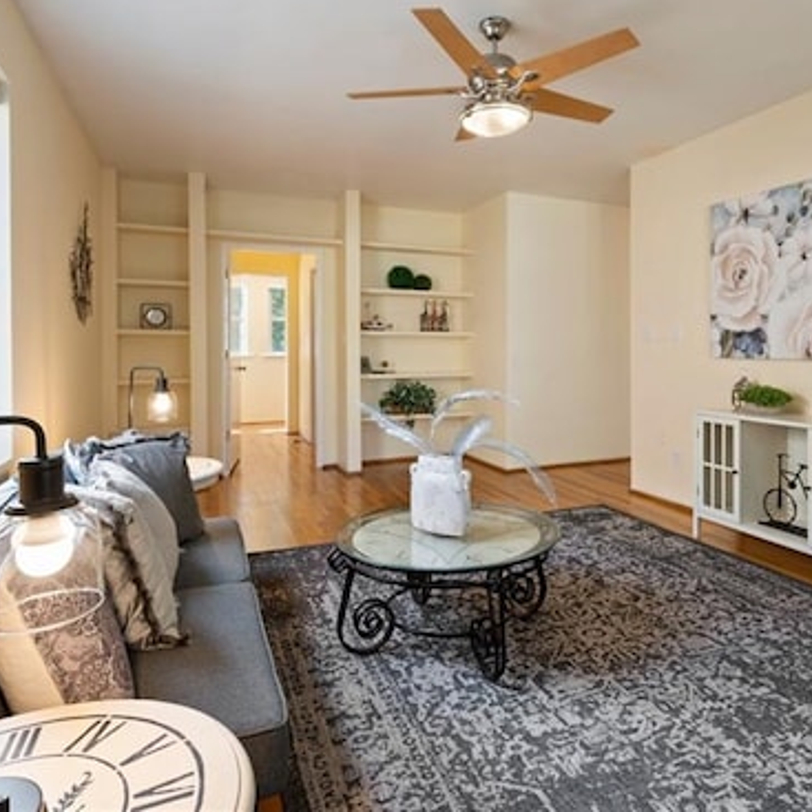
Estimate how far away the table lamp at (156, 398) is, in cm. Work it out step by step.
Endpoints: (133, 367), (133, 430)
Actual size ≈ 35.7 cm
Size in the image = 430 − 367 = 63 px
Focal length ≈ 600 px
Distance from the camera = focal length × actual size ÷ size in the image = 600 × 35.7 ÷ 63 = 340.0 cm
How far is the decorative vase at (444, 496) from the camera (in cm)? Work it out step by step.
Endpoints: (439, 455), (439, 536)
Actual size ≈ 32.4 cm
Size in the image = 536 − 455 = 81 px
Distance from the camera = focal length × actual size ÷ size in the image = 600 × 32.4 ÷ 81 = 240.0 cm
